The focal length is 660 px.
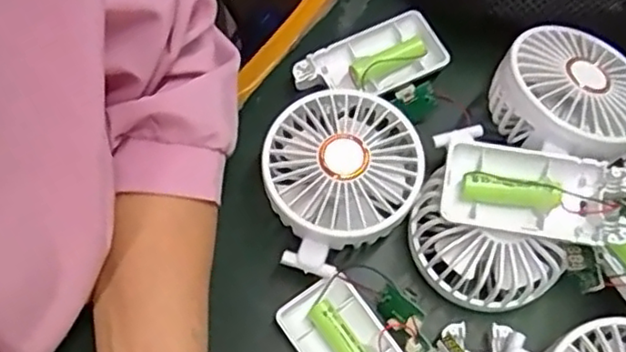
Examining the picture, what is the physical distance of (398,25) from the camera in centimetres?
43.5

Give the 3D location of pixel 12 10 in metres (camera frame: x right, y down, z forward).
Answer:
(-0.105, -0.058, 0.234)

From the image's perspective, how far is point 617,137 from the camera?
0.356m

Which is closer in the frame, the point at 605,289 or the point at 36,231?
the point at 36,231

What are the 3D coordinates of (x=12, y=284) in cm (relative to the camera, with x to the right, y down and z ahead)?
(-12.6, 4.5, 27.3)

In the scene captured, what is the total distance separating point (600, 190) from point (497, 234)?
0.057 metres

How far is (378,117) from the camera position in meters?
0.392

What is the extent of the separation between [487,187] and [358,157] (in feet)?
0.229

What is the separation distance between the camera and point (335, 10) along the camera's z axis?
0.447 m

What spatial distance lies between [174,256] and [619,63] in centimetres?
28.2

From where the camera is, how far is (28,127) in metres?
0.250

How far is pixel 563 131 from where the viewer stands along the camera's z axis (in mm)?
350

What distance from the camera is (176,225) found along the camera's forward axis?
334 millimetres

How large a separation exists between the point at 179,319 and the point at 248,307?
2.70 inches

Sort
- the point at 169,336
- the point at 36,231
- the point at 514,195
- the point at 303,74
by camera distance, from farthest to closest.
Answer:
1. the point at 303,74
2. the point at 514,195
3. the point at 169,336
4. the point at 36,231

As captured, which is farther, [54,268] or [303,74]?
[303,74]

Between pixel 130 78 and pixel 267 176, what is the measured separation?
0.090 metres

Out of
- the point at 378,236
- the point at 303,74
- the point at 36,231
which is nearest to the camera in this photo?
the point at 36,231

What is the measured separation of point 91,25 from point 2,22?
3.1 cm

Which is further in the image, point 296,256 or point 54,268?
point 296,256

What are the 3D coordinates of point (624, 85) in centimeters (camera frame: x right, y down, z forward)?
(17.8, -5.2, 38.1)

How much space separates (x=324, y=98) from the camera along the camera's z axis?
1.230 feet

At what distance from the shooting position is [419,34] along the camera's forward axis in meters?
0.429
